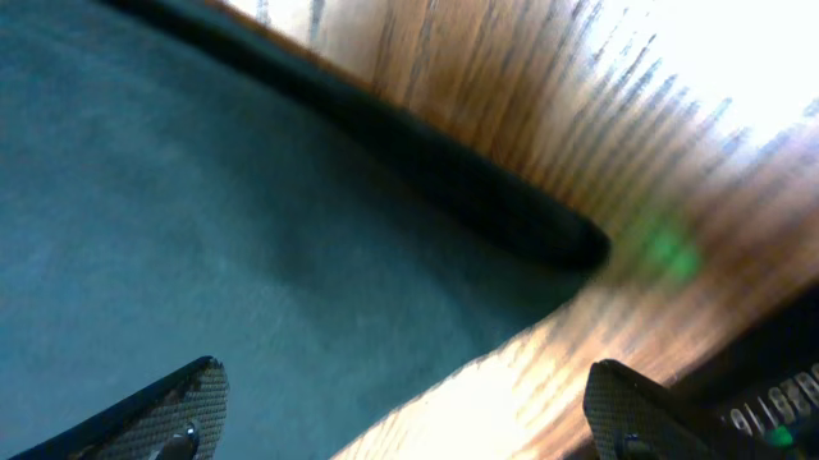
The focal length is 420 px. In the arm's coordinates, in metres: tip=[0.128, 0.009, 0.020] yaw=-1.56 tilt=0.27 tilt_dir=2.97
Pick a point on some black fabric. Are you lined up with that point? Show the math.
Black fabric: at (214, 234)
Where the gripper would land: (411, 280)
Gap right in the image ≈ -0.055 m
Gap up in the image ≈ 0.013 m
Image right, in the arm's axes = (cos(yaw), sin(yaw)) = (cos(-1.56), sin(-1.56)) = (0.011, -1.000)
Image up, in the arm's axes = (-sin(yaw), cos(yaw)) = (1.000, 0.011)
Move = gap right × image right + gap up × image up = -0.055 × (0.011, -1.000) + 0.013 × (1.000, 0.011) = (0.012, 0.055) m
New position = tip + move = (0.128, 0.009) + (0.012, 0.055) = (0.140, 0.064) m
Distance to move = √(0.012² + 0.055²) = 0.056 m
Lined up (within 0.02 m)? 0.056 ≥ 0.02, so no
